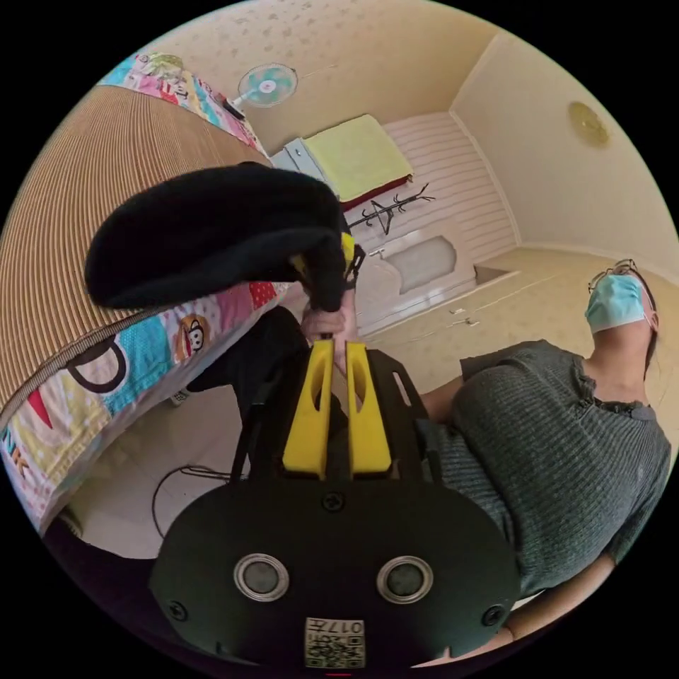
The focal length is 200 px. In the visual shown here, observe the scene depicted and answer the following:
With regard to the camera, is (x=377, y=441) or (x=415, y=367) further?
(x=415, y=367)

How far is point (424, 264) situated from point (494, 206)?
1.565 meters

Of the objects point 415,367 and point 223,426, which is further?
point 415,367

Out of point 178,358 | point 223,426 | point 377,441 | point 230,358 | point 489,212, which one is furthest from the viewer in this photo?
point 489,212

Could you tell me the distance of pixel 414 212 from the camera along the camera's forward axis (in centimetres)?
221.3

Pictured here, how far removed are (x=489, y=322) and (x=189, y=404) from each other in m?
1.865

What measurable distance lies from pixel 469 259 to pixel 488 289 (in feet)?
3.877

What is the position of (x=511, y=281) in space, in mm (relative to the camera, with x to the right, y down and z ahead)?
(1644, -634, 1463)

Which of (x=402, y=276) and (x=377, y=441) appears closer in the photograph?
(x=377, y=441)

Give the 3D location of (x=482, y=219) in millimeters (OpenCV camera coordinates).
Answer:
(2065, -1868, 2129)

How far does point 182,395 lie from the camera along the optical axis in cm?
66.4

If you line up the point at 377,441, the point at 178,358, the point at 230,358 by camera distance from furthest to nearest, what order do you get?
the point at 230,358 > the point at 178,358 > the point at 377,441

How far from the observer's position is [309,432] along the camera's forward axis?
0.235 ft

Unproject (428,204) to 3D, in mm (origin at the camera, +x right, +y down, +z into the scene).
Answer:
(1178, -1924, 2145)

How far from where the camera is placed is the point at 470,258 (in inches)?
95.25

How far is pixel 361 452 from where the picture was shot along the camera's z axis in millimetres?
66

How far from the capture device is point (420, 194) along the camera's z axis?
2.076 m

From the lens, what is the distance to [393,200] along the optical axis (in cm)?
210.9

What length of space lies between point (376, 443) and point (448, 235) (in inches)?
123.54

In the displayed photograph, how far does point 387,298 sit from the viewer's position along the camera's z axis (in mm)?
2803

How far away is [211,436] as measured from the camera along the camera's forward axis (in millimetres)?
775

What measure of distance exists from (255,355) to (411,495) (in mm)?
495

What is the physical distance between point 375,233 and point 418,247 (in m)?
0.628
